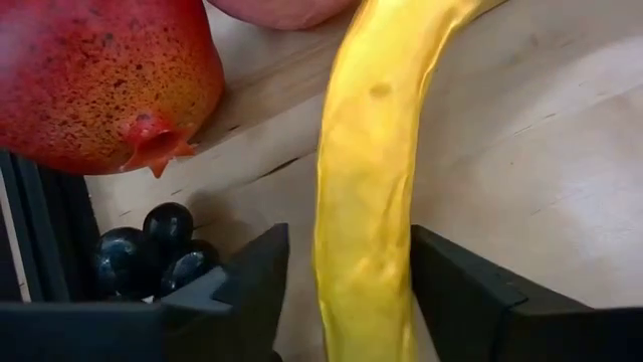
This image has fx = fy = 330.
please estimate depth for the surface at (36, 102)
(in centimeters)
I'd say 7.9 cm.
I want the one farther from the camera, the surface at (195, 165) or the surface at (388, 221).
The more distant is the surface at (195, 165).
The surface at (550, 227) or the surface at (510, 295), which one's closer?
The surface at (510, 295) is in front.
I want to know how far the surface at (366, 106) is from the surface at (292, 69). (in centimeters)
About 5.1 cm.
